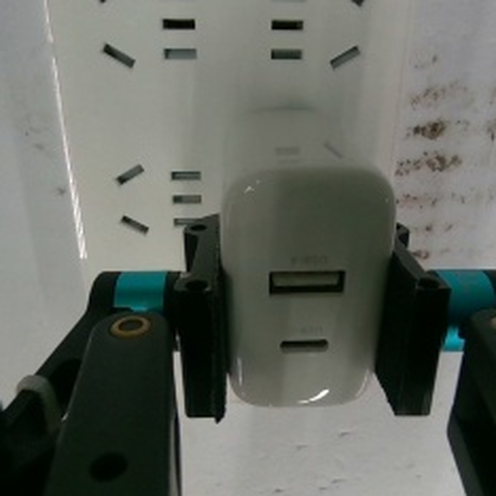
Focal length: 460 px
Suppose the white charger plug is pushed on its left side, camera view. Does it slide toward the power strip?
No
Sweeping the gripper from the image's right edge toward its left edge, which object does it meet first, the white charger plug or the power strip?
The white charger plug
